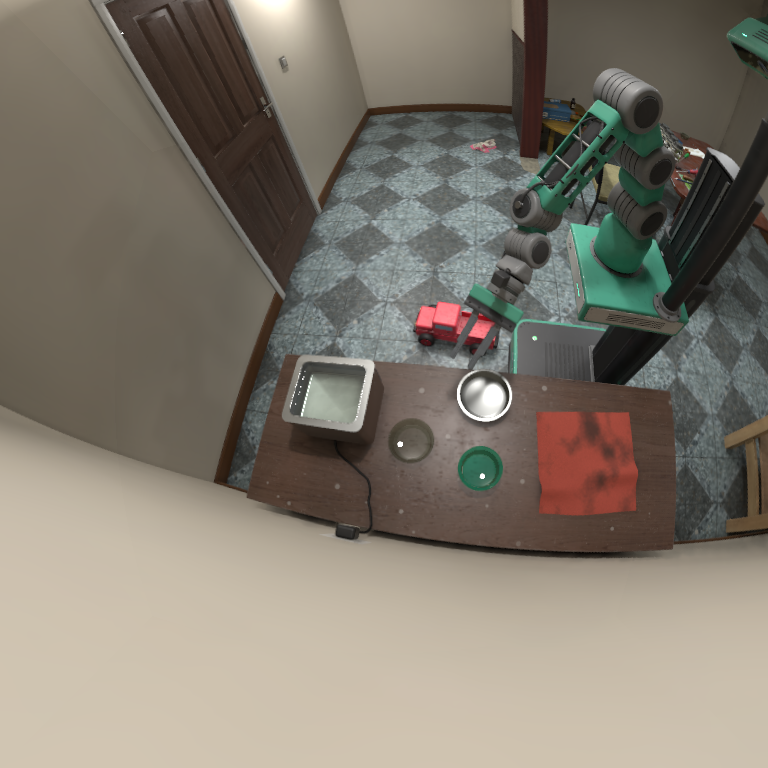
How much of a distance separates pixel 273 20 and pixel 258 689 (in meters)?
2.748

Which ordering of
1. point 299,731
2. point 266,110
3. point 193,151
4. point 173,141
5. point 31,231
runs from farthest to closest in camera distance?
point 266,110 > point 193,151 > point 173,141 > point 31,231 > point 299,731

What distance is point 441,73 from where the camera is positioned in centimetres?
248.5

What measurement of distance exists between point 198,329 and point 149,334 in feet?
0.975

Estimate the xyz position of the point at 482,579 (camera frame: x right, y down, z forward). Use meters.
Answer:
(0.108, 0.214, 0.323)

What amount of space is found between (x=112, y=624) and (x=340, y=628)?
0.100 metres

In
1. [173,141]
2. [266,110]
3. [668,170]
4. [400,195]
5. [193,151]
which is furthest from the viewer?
[400,195]

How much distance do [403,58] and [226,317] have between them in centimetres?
324.5

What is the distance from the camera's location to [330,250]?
222.2 cm

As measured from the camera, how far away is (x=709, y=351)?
1438 millimetres

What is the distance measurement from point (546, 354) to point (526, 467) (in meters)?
0.832

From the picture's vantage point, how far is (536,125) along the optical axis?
6.662ft

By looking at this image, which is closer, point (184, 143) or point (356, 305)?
point (184, 143)

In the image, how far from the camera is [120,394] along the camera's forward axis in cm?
102.2

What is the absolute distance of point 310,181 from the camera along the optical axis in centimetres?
220.6

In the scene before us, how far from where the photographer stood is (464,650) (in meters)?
0.119

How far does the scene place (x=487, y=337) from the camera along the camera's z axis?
2.143 ft

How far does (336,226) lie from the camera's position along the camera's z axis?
7.611ft

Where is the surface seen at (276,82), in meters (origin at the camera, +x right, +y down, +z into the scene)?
(-0.678, -1.902, 1.497)

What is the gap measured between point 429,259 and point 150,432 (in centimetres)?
179.8

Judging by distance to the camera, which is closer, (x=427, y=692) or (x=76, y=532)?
(x=427, y=692)

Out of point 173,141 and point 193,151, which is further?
point 193,151

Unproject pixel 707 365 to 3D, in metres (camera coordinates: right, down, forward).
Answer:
(1.949, -0.111, 1.413)
